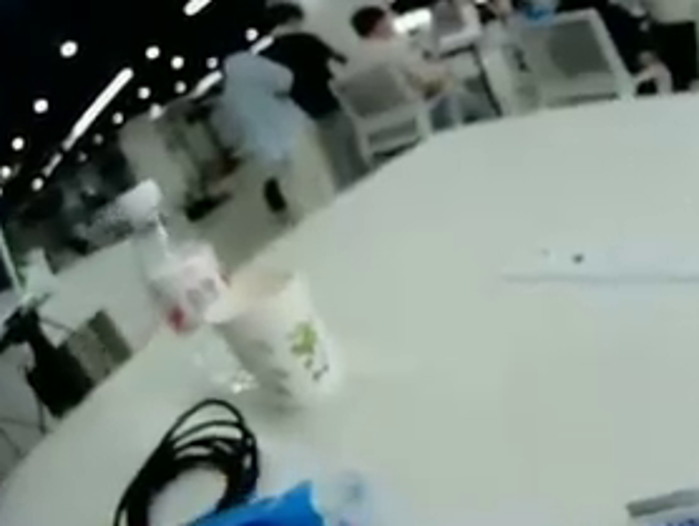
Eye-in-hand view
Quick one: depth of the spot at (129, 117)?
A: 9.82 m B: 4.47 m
B
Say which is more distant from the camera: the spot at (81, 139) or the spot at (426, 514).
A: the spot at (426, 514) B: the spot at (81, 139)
B
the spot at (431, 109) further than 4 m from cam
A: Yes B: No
B
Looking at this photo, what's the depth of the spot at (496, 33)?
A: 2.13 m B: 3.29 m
B
